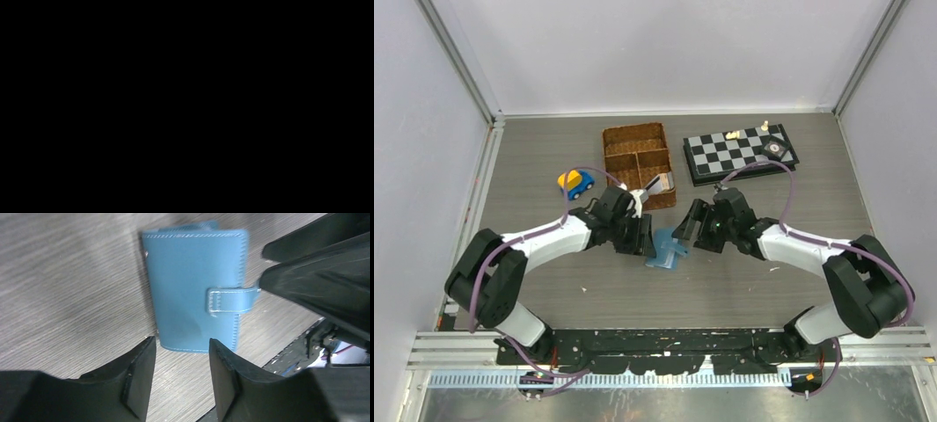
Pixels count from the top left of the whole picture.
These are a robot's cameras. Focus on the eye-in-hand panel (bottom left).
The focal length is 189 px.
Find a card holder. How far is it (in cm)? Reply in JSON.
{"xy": [196, 291], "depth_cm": 15.2}
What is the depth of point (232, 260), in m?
0.14
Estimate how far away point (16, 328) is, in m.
0.13
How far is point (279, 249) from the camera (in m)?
0.18
